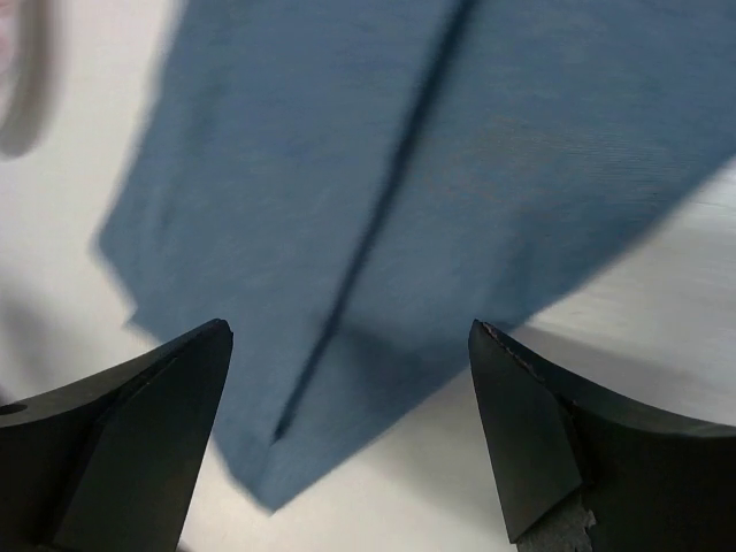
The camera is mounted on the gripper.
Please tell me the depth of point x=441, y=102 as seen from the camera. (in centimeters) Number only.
15.7
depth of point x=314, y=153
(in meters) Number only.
0.188
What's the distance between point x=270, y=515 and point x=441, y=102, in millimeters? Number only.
234
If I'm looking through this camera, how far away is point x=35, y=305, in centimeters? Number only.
36.2
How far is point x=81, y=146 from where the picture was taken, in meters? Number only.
0.281
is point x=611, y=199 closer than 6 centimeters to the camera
no
